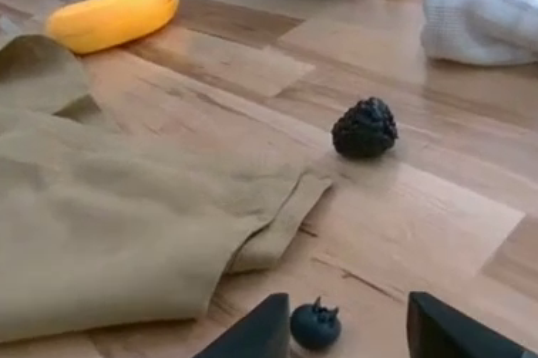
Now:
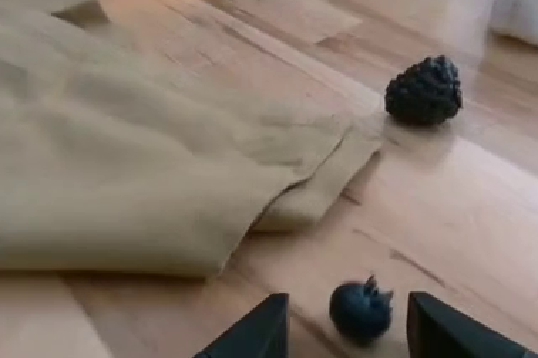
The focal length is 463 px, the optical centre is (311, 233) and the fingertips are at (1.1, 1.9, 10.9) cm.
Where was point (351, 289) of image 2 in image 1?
[304, 310]
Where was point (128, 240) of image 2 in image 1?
[131, 297]
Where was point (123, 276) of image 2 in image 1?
[132, 325]
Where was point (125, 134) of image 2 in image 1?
[122, 207]
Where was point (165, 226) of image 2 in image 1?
[159, 281]
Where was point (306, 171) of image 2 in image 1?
[268, 216]
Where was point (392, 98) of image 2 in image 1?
[336, 140]
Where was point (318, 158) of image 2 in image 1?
[277, 203]
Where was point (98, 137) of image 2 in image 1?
[101, 213]
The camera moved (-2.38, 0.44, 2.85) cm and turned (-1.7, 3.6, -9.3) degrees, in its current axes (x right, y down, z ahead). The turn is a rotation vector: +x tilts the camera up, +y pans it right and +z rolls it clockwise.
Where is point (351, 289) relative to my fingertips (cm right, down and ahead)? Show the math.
Same point in image 1: (304, 310)
Lens distortion: small
Corrected for the turn = (304, 310) rotated by (1.7, -3.6, 9.3) degrees = (264, 292)
Disparity in x = 264 - 351 = -87 px
Pixels from centre = 264 - 311 = -47 px
Depth = (focal length * move right - pixels from centre * move ahead) / disparity = (463 * (-2.38) - (-47) * 2.85) / (-87) = (-1101.94 - (-133.95)) / (-87) = -967.99 / (-87) = 11.1 cm
Right of the camera = (x - centre x) * depth / focal length = (351 - 311) * 11.1 / 463 = 1.0 cm
Down from the camera = (y - centre y) * depth / focal length = (289 - 233) * 11.1 / 463 = 1.3 cm
Offset = (right, down, depth) - fingertips = (1.0, 1.3, 11.1) - (1.1, 1.9, 10.9) = (-0.1, -0.6, 0.2) cm
Between the fingers? yes
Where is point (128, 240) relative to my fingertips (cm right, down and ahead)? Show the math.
Same point in image 1: (131, 297)
Lens distortion: small
Corrected for the turn = (131, 297) rotated by (1.7, -3.6, 9.3) degrees = (90, 252)
Disparity in x = 90 - 128 = -38 px
Pixels from centre = 90 - 311 = -221 px
Depth = (focal length * move right - pixels from centre * move ahead) / disparity = (463 * (-2.38) - (-221) * 2.85) / (-38) = (-1101.94 - (-629.85)) / (-38) = -472.09 / (-38) = 12.4 cm
Right of the camera = (x - centre x) * depth / focal length = (128 - 311) * 12.4 / 463 = -4.9 cm
Down from the camera = (y - centre y) * depth / focal length = (240 - 233) * 12.4 / 463 = 0.2 cm
Offset = (right, down, depth) - fingertips = (-4.9, 0.2, 12.4) - (1.1, 1.9, 10.9) = (-6.0, -1.7, 1.5) cm
Between the fingers? no
